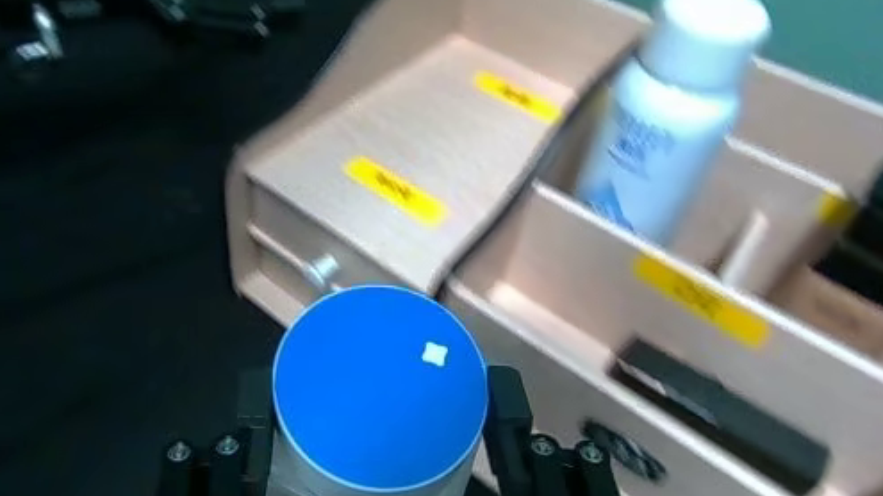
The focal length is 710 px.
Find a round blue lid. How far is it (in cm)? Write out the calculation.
Pixel: (379, 389)
Edges: (273, 388), (486, 388)
Size in pixels = 486 - 273 = 213 px
Physical size: about 4.6 cm
Distance from the camera = focal length * physical size / size in pixels = 710 * 4.6 / 213 = 15.3 cm
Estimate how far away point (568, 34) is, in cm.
36.9
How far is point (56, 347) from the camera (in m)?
0.334
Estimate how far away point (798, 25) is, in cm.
44.0
